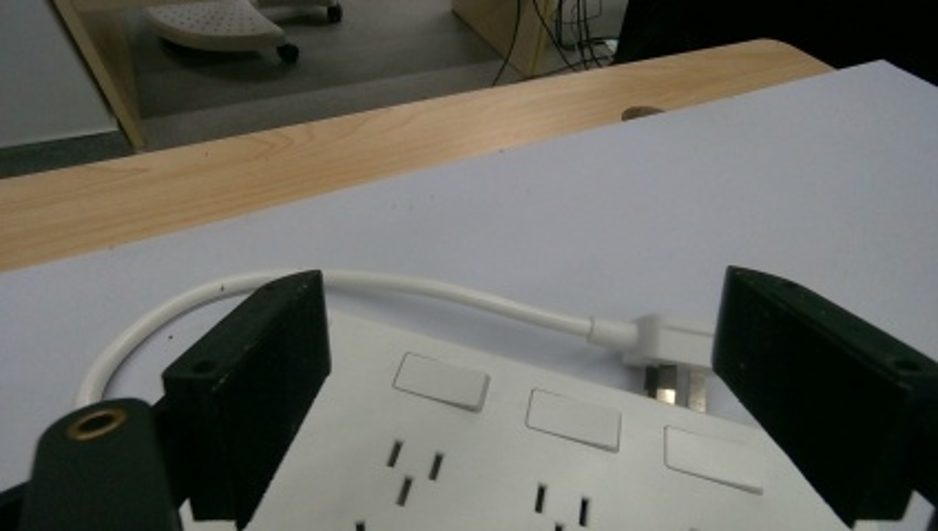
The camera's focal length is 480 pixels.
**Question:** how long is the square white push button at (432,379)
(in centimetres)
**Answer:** Approx. 3 cm.

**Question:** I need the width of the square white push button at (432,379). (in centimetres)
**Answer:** Approx. 1 cm.

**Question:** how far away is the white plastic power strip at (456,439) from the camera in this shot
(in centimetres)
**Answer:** Approx. 15 cm.

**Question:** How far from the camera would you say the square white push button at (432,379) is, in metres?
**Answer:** Approx. 0.16 m.

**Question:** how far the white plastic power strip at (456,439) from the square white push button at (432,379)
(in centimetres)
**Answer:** Approx. 2 cm.

